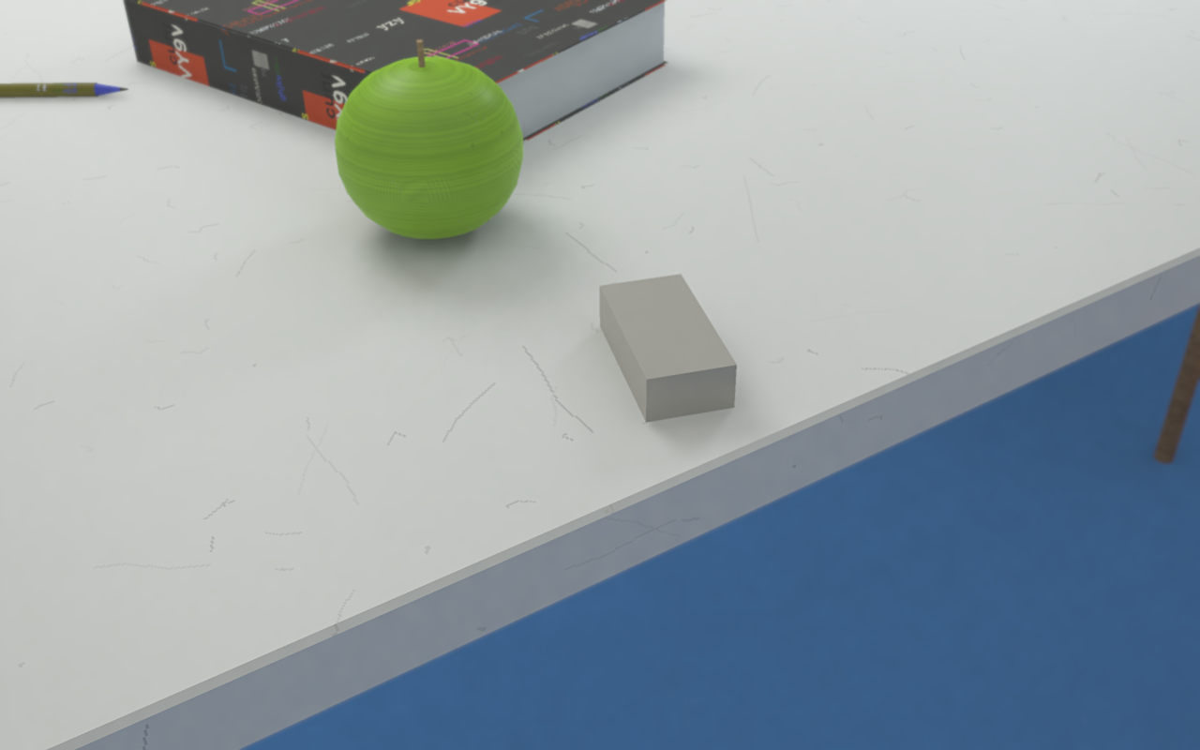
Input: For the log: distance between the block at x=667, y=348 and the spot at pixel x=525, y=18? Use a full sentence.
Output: Between the block at x=667, y=348 and the spot at pixel x=525, y=18, the distance is 27.5 centimetres.
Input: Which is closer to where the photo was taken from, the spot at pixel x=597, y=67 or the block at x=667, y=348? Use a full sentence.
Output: Between the block at x=667, y=348 and the spot at pixel x=597, y=67, the nearer to the camera turns out to be the block at x=667, y=348.
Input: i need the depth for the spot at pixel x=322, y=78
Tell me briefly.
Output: The depth of the spot at pixel x=322, y=78 is 60.2 centimetres.
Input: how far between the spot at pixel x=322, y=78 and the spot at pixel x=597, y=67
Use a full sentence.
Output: The segment joining the spot at pixel x=322, y=78 and the spot at pixel x=597, y=67 has a length of 13.3 centimetres.
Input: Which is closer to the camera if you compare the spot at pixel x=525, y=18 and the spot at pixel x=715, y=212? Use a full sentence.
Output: Of the spot at pixel x=715, y=212 and the spot at pixel x=525, y=18, the one nearer the lens is the spot at pixel x=715, y=212.
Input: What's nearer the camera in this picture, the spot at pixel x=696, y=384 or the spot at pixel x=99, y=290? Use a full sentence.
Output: Comparing the spot at pixel x=696, y=384 with the spot at pixel x=99, y=290, the nearer to the camera is the spot at pixel x=696, y=384.
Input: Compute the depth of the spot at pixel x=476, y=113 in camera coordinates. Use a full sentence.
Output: From the look of it, the spot at pixel x=476, y=113 is 48.6 centimetres from the camera.
